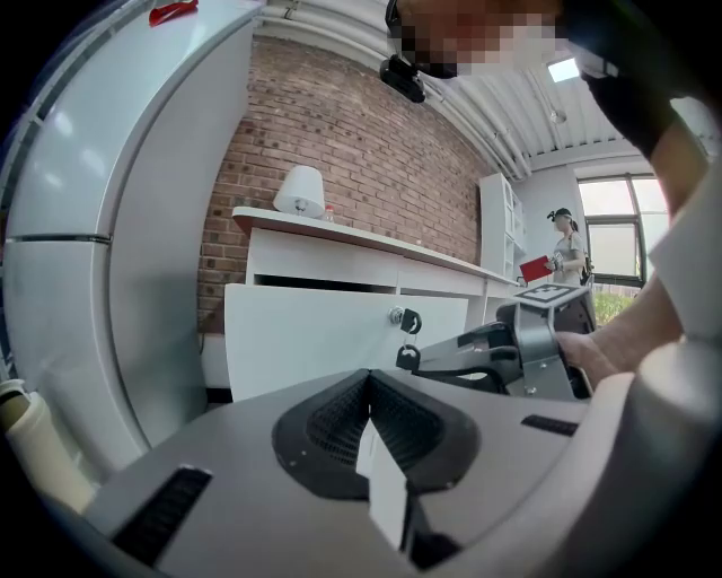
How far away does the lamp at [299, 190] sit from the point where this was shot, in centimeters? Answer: 55.1 cm
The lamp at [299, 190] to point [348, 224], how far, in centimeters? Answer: 37.0 cm
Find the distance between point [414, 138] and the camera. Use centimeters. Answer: 105.8 cm
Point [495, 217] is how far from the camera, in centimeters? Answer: 130.9 cm
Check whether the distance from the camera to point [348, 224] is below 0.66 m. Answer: no
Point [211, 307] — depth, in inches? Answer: 24.3 in
